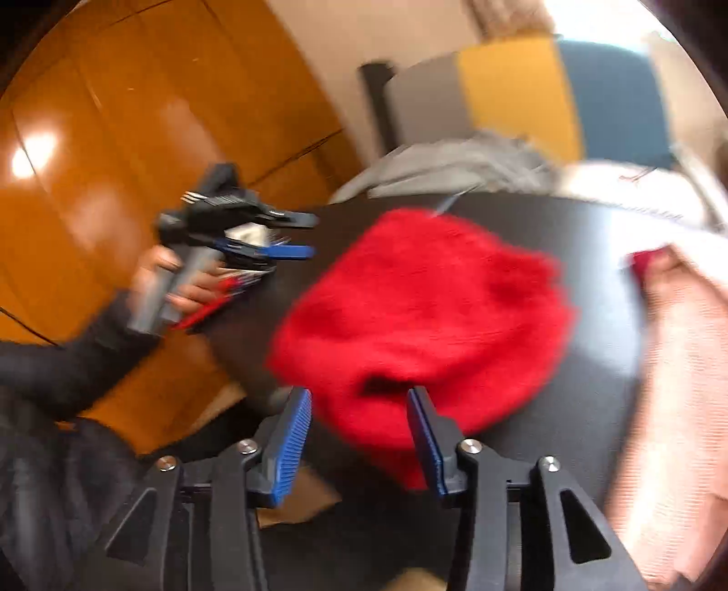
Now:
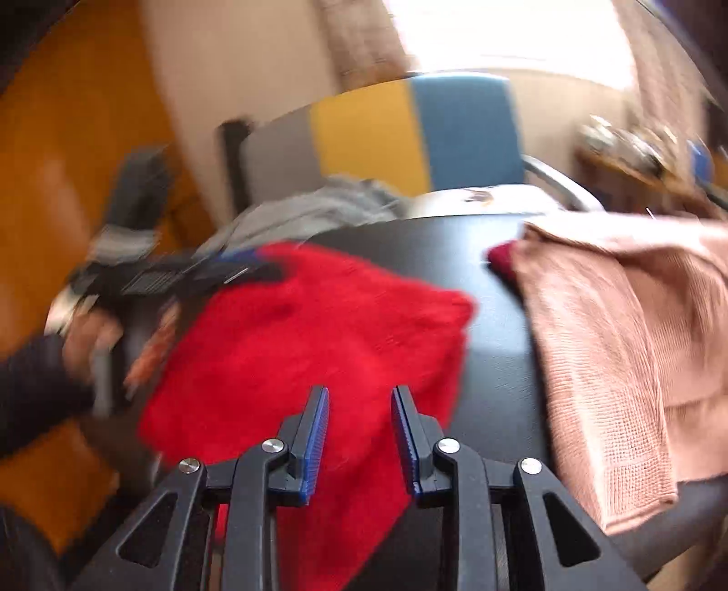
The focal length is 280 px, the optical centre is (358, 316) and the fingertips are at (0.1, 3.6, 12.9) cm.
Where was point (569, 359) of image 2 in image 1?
[662, 401]
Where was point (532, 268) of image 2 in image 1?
[663, 292]
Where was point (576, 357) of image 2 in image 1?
[668, 402]
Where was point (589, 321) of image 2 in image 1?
[694, 370]
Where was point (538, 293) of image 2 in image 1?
[660, 321]
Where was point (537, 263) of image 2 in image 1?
[668, 289]
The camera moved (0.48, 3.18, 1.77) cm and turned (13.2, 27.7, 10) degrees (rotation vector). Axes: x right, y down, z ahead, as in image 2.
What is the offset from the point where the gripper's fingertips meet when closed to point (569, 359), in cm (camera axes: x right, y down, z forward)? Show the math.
Match in image 1: (662, 401)
Lens distortion: too large to triangulate
Estimated depth ≈ 16.9 cm
Right of the camera ≈ 16.4 cm
Down from the camera ≈ 3.3 cm
Offset = (right, down, depth) - fingertips = (16.4, 3.3, 16.9) - (0.1, 3.6, 12.9) = (16.3, -0.3, 4.0) cm
Between the fingers? no
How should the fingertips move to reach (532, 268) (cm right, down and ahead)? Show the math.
Match in image 1: (663, 292)
Lens distortion: too large to triangulate
Estimated depth ≈ 25.9 cm
Right of the camera ≈ 19.0 cm
Down from the camera ≈ -5.3 cm
Offset = (right, down, depth) - fingertips = (19.0, -5.3, 25.9) - (0.1, 3.6, 12.9) = (18.9, -8.9, 13.0) cm
Between the fingers? no
